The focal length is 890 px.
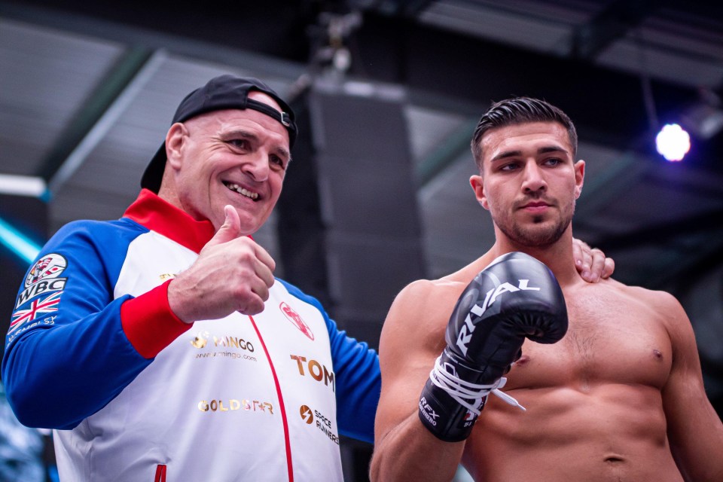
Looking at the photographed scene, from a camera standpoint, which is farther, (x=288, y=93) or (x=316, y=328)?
(x=288, y=93)

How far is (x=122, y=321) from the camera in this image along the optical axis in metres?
1.82

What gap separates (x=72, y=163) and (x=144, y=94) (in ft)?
4.40

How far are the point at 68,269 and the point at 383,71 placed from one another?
4.12 metres

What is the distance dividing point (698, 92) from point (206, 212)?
5416 millimetres

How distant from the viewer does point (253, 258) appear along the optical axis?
1802 mm

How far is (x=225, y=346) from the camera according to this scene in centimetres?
218

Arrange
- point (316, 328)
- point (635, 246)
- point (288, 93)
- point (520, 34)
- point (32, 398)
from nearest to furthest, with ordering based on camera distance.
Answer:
point (32, 398) < point (316, 328) < point (288, 93) < point (520, 34) < point (635, 246)

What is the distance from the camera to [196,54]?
556cm

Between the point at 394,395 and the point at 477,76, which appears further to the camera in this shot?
the point at 477,76

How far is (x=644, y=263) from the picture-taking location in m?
10.1

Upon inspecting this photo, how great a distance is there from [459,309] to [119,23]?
3947 mm

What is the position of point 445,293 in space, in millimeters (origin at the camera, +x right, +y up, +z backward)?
(220, -137, -2322)

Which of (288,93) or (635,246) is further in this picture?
(635,246)

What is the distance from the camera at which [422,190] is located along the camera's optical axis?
8.41 m

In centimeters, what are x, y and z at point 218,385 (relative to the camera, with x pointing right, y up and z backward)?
(-34, -34, -212)

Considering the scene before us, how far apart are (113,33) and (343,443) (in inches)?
109

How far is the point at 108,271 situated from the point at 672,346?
4.92 feet

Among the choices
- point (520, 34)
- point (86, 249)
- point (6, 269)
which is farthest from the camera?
point (520, 34)

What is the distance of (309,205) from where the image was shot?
16.9 ft

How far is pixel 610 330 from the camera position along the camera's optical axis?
236 centimetres

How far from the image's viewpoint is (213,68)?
6.62 m

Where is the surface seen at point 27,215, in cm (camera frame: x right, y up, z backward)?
(-154, 12, -409)
